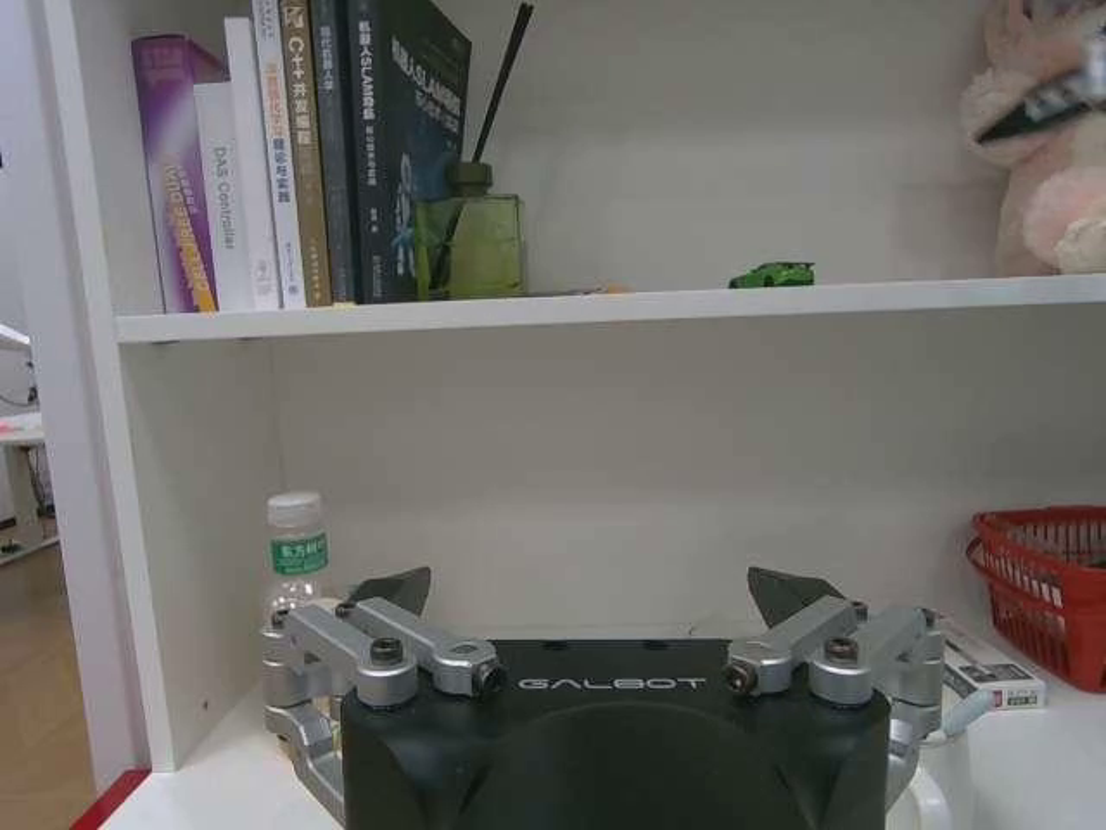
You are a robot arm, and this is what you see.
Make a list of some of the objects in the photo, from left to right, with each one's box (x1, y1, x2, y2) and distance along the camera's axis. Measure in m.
- book: [131, 35, 225, 313], 0.501 m
- book: [194, 81, 252, 311], 0.501 m
- book: [225, 17, 282, 311], 0.506 m
- book: [252, 0, 306, 310], 0.499 m
- clear plastic bottle: [263, 491, 328, 624], 0.518 m
- book: [280, 0, 332, 306], 0.488 m
- book: [311, 0, 359, 304], 0.486 m
- book: [347, 0, 472, 303], 0.547 m
- green glass bottle: [415, 163, 525, 301], 0.570 m
- green toy car: [729, 263, 816, 289], 0.545 m
- white box: [938, 617, 1046, 711], 0.586 m
- pink plush toy: [961, 0, 1106, 277], 0.507 m
- red plastic basket: [968, 507, 1106, 693], 0.578 m

